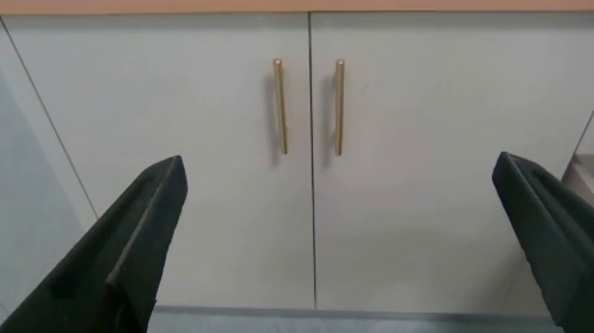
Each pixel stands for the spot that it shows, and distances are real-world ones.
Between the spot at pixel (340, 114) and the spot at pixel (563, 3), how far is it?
29.5 cm
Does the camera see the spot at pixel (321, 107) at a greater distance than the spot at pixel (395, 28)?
yes
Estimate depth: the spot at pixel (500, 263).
79.6 cm
